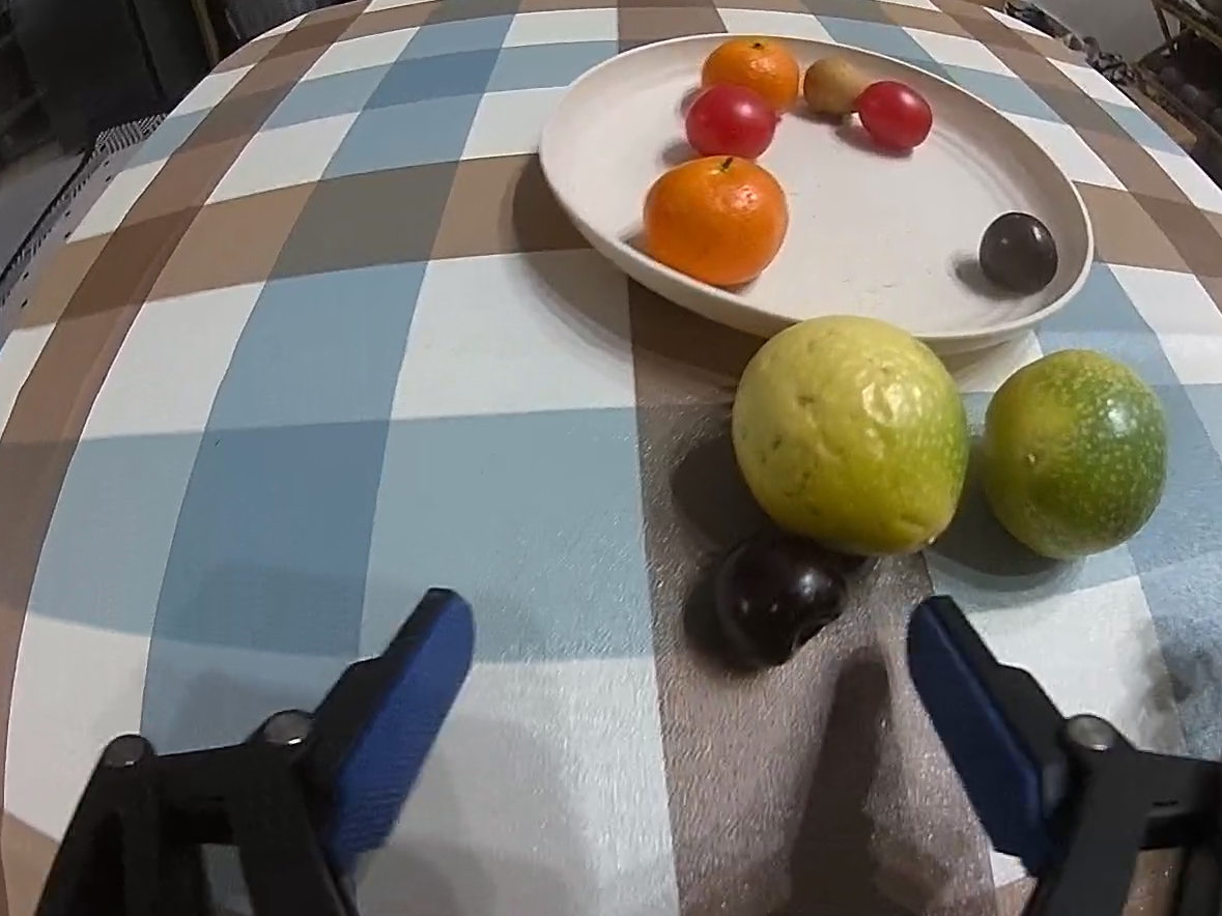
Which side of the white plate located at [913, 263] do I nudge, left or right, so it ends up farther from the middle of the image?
left
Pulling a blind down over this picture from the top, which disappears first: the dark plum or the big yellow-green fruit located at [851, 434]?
the big yellow-green fruit
